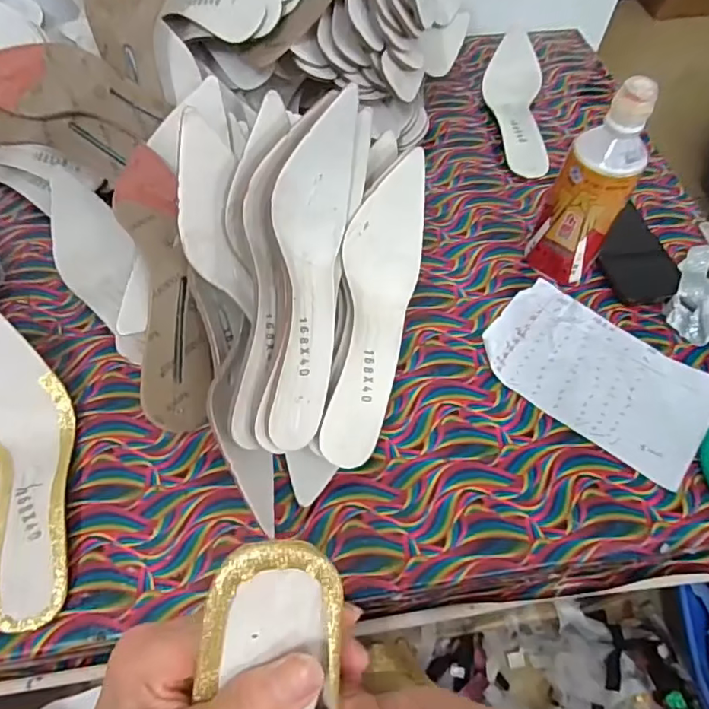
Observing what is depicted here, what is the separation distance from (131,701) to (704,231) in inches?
27.73

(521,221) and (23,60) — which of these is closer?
(23,60)

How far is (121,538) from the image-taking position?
0.42m

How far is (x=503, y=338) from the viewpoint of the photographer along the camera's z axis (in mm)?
533

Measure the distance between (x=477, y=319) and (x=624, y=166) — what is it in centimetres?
18.5

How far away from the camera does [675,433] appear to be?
1.580 feet

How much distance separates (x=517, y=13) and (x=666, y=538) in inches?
30.44

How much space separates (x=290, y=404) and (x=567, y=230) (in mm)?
323

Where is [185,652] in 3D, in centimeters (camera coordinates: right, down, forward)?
(-6.6, 11.7, 21.1)

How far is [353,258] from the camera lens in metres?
0.44

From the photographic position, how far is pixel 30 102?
49.8 cm

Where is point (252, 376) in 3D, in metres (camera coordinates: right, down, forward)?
(-0.072, 0.016, 0.380)

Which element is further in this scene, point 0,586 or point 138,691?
point 0,586

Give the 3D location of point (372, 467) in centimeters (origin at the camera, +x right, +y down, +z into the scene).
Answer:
(1.5, 9.6, 45.7)

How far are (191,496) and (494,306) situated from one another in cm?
34.1

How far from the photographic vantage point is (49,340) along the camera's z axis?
1.707 feet

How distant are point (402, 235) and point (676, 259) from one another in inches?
13.51

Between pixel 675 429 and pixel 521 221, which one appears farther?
pixel 521 221

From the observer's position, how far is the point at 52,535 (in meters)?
0.41

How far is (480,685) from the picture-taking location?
93.8cm

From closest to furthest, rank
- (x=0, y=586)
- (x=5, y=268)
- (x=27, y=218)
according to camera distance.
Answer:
(x=0, y=586) → (x=5, y=268) → (x=27, y=218)

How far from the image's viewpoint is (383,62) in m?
0.54

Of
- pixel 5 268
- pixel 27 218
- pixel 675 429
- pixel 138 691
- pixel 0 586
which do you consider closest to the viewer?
pixel 138 691
